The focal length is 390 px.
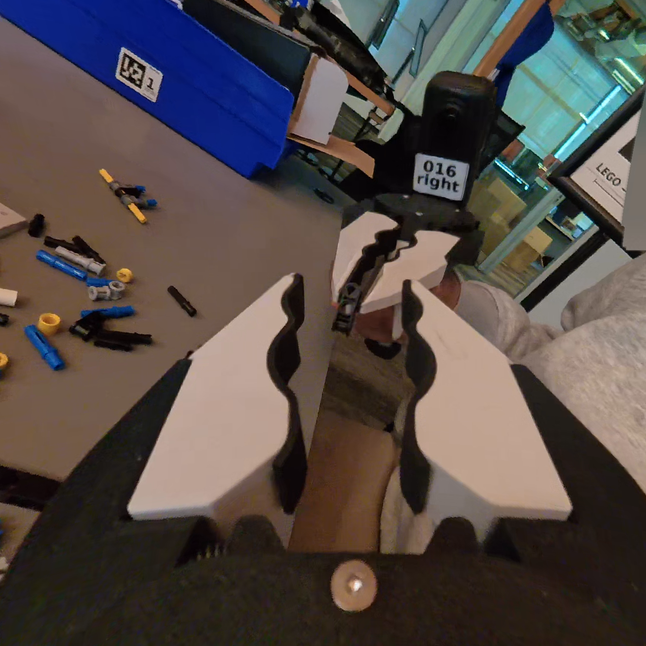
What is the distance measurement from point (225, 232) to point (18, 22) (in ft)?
0.96

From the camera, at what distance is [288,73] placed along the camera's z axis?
416 millimetres

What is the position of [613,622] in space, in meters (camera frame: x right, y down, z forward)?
(0.035, 0.036, 0.044)

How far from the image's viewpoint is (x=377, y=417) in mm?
1419

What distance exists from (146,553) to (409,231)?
0.23 meters

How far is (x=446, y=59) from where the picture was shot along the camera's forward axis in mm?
4576

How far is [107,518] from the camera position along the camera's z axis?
0.215 ft

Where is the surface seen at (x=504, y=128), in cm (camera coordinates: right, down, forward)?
(101.2, -106.5, 204.0)

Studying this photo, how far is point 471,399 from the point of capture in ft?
0.26

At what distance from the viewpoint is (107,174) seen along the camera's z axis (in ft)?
0.98

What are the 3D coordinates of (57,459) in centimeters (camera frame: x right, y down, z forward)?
(-9.9, 5.1, 16.0)

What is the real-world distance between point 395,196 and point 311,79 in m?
0.22

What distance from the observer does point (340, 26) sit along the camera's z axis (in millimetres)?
1416

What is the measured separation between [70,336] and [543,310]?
963 mm

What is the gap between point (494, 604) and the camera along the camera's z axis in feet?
0.15

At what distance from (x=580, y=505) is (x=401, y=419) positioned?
29.4 centimetres

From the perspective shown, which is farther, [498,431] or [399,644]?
[498,431]

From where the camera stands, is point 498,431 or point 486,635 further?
point 498,431

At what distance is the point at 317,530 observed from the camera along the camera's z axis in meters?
0.20

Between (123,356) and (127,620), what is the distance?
17.4cm
